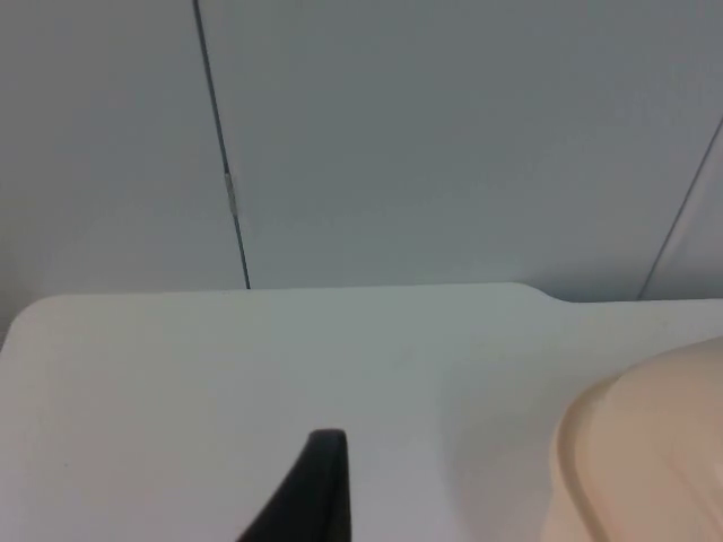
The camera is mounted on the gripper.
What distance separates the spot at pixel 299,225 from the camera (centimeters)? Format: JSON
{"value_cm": 61.5}
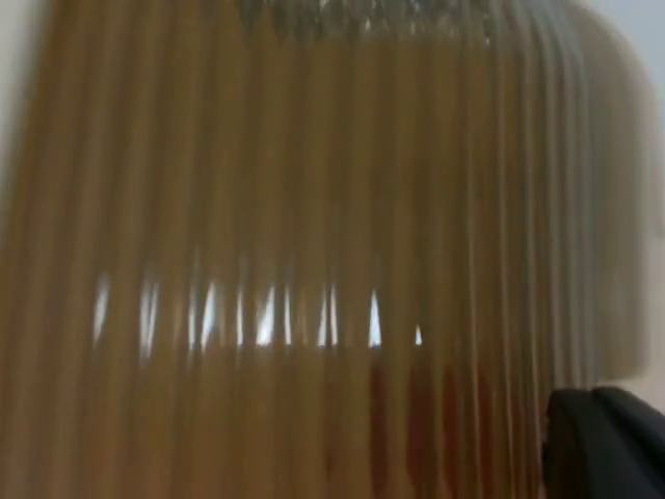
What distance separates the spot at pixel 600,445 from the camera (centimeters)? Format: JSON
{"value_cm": 11.8}
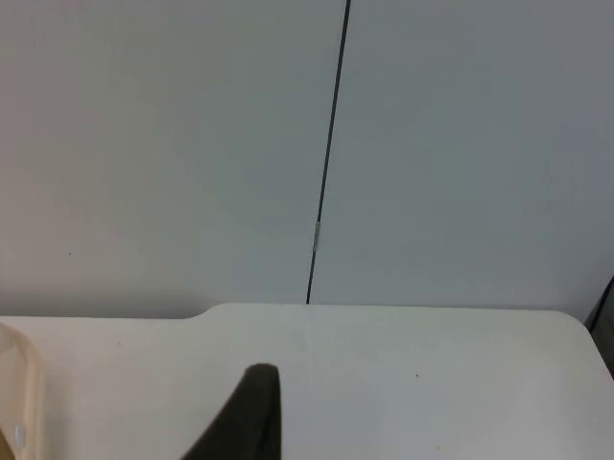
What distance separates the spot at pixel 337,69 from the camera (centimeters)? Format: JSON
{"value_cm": 56.6}
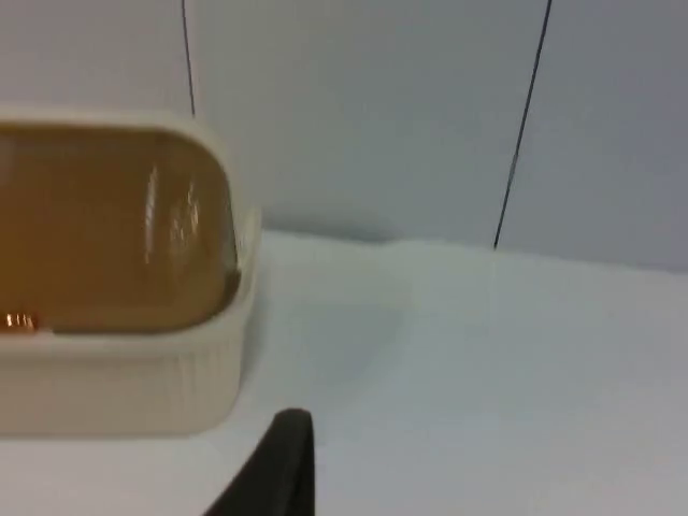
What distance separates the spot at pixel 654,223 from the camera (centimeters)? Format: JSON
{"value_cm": 81.0}
